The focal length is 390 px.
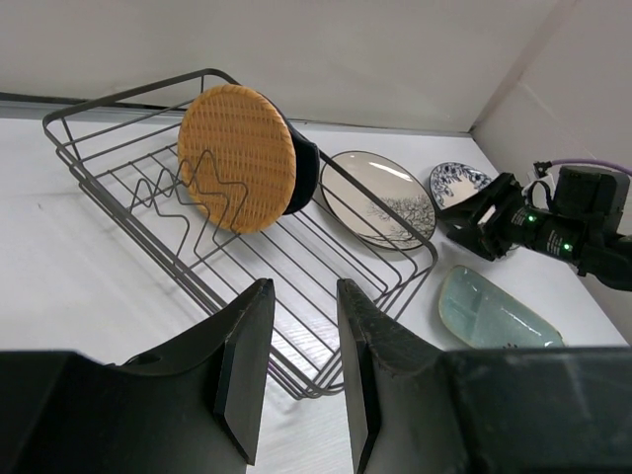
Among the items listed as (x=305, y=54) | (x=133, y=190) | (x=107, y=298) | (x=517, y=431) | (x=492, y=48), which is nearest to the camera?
(x=517, y=431)

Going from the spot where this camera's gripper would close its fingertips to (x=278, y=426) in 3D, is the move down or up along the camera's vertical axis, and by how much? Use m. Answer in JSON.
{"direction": "down", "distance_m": 0.175}

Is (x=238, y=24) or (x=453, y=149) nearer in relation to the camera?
(x=238, y=24)

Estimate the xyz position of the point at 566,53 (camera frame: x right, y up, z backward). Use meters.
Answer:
(0.502, 0.383, -0.775)

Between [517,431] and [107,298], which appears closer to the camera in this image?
[517,431]

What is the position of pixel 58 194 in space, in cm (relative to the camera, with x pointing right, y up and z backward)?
(-31.5, 5.9, -46.3)

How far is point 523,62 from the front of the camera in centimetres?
84.6

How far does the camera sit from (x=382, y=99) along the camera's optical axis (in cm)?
79.0

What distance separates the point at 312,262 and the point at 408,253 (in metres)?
0.17

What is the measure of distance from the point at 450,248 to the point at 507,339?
0.564ft

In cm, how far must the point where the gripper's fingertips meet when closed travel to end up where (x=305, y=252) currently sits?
39.1

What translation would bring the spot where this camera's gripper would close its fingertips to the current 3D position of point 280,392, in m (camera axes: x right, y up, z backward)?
(-0.036, -0.148, -0.272)

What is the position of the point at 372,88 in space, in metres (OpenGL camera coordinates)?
(0.106, 0.304, -0.759)

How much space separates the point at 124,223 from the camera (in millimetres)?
458

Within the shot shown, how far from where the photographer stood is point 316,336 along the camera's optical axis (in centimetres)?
46.5

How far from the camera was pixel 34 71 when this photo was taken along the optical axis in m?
0.52

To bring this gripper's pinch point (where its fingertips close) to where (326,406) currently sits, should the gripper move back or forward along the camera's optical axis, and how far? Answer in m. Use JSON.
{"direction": "forward", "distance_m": 0.280}

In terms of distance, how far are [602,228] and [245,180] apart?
42.5 centimetres

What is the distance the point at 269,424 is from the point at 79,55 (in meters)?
0.53

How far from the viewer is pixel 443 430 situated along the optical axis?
38 millimetres

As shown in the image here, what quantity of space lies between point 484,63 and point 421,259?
1.604ft

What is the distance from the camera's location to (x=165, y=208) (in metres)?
0.50

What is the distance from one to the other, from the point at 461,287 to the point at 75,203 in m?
0.55

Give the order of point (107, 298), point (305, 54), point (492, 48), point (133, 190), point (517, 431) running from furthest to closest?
1. point (492, 48)
2. point (305, 54)
3. point (133, 190)
4. point (107, 298)
5. point (517, 431)

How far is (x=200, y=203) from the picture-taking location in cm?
51.1

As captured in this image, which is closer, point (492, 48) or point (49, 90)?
point (49, 90)

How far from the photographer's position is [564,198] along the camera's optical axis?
0.47 meters
